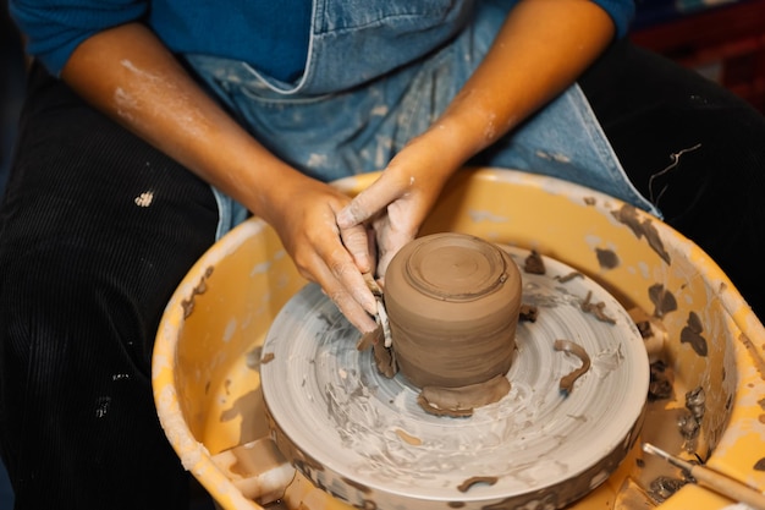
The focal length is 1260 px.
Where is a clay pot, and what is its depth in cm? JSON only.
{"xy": [452, 310], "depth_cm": 100.4}
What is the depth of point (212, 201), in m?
1.231
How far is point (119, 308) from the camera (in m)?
1.095
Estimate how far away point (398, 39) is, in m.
1.243
